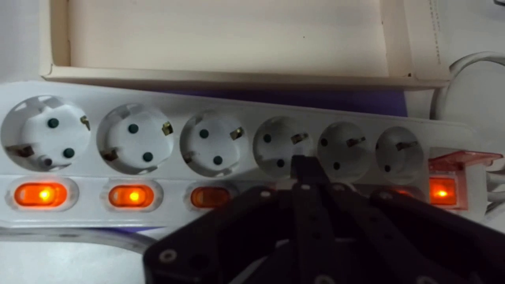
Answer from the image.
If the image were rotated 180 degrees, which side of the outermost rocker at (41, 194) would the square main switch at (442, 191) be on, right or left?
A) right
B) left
B) left

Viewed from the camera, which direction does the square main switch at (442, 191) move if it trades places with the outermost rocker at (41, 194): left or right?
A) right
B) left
B) left

